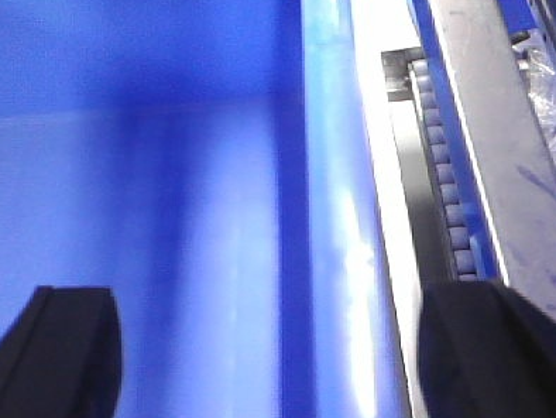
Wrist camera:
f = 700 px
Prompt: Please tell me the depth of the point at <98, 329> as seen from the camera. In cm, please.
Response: From the lens, the point at <98, 329> is about 10.0 centimeters away.

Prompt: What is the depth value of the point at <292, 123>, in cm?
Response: The point at <292, 123> lies at roughly 41.9 centimeters from the camera.

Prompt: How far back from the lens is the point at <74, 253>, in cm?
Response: The z-distance from the camera to the point at <74, 253> is 36.7 centimeters.

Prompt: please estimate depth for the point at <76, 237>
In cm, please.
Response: The depth of the point at <76, 237> is 37.3 centimeters.

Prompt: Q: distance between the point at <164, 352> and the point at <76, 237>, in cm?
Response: The actual distance between the point at <164, 352> and the point at <76, 237> is close to 8.4 centimeters.

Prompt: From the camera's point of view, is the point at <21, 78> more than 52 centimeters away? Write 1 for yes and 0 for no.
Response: 0

